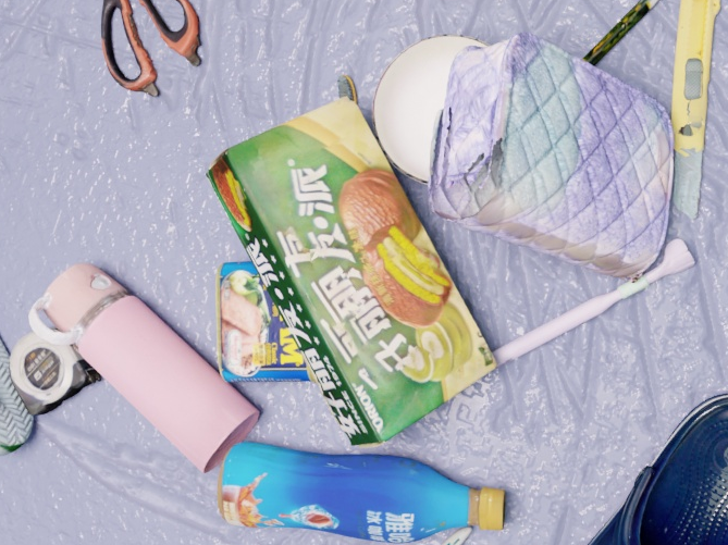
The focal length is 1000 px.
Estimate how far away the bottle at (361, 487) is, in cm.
76.8
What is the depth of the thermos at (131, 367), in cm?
81.0
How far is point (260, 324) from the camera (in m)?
0.774
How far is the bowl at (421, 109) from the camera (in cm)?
77.8
